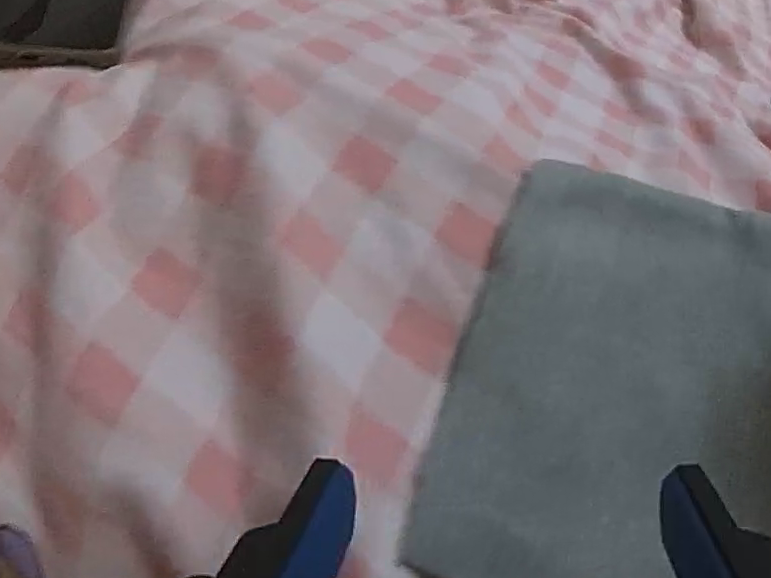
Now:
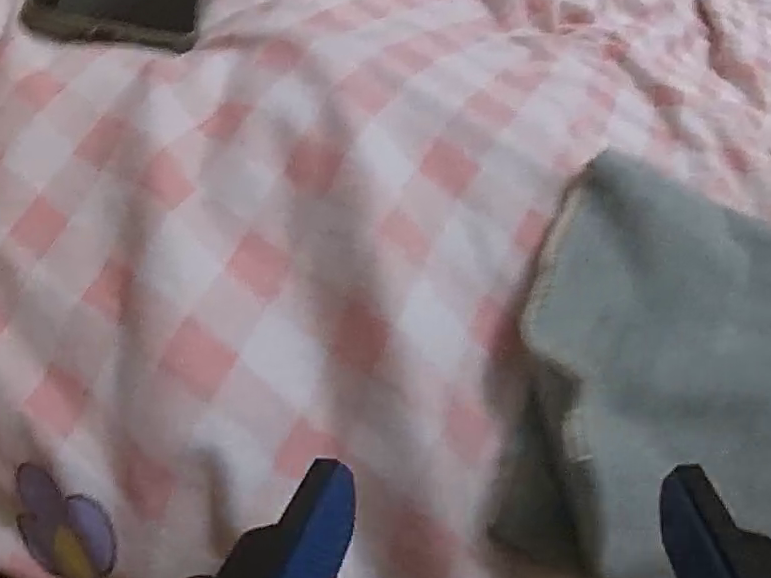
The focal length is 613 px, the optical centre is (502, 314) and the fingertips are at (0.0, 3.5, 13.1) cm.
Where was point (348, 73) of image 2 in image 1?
[260, 74]
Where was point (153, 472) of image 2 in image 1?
[68, 501]
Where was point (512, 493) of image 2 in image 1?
[433, 516]
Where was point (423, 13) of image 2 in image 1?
[356, 3]
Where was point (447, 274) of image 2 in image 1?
[358, 279]
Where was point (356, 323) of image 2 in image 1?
[258, 339]
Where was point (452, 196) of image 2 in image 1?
[367, 194]
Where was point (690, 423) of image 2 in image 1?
[653, 426]
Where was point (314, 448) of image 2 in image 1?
[224, 470]
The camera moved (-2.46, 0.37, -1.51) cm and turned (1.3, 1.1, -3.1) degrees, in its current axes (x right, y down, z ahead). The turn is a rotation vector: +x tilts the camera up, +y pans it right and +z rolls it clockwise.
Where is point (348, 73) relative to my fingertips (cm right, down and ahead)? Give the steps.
Match in image 1: (260, 74)
Lens distortion: too large to triangulate
Depth ≈ 18.9 cm
Right of the camera ≈ -5.1 cm
Down from the camera ≈ -8.0 cm
Offset = (right, down, depth) - fingertips = (-5.1, -8.0, 18.9) - (0.0, 3.5, 13.1) = (-5.1, -11.5, 5.8) cm
Between the fingers? no
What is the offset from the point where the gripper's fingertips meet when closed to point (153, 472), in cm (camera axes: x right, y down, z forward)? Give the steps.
Match in image 1: (68, 501)
Lens distortion: too large to triangulate
Depth ≈ 12.8 cm
Right of the camera ≈ -8.5 cm
Down from the camera ≈ 3.8 cm
Offset = (right, down, depth) - fingertips = (-8.5, 3.8, 12.8) - (0.0, 3.5, 13.1) = (-8.5, 0.3, -0.3) cm
Between the fingers? no
